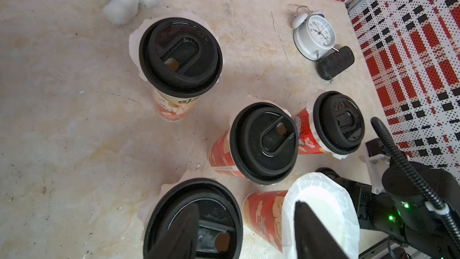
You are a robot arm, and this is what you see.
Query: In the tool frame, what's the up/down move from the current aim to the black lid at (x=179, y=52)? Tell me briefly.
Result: Jog 39 millimeters up.
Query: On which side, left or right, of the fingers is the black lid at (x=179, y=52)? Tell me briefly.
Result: My answer: left.
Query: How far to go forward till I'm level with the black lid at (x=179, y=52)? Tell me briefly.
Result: Estimated 145 millimeters.
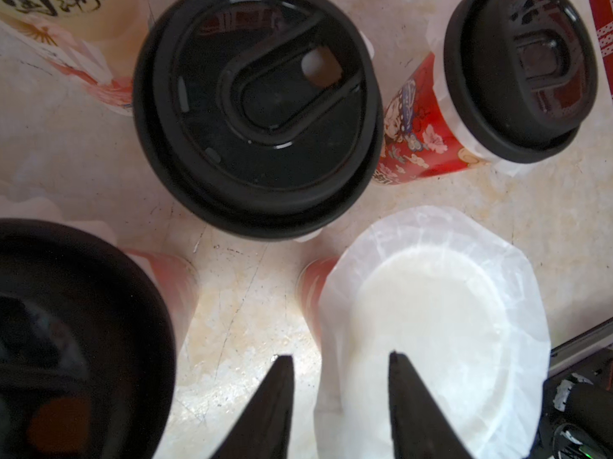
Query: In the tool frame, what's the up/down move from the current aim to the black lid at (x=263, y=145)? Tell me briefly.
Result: Jog 64 millimeters up.
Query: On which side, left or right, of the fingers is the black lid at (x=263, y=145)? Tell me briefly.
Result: My answer: left.
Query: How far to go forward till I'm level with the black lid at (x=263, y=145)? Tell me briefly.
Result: Estimated 28 millimeters.
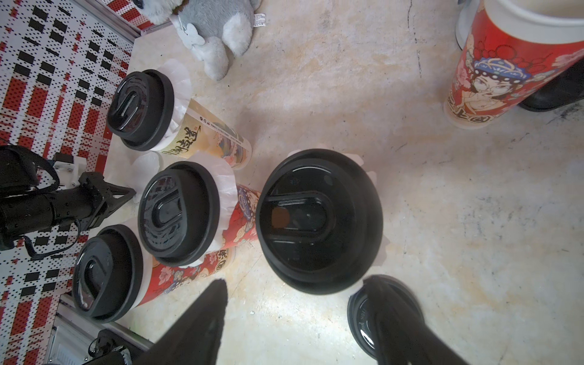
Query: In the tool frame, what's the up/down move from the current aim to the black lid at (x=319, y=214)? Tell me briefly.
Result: Jog 12 millimeters up.
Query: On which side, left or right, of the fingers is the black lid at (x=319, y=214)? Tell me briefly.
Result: My answer: right.
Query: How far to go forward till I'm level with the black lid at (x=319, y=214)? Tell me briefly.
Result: Estimated 43 millimeters.
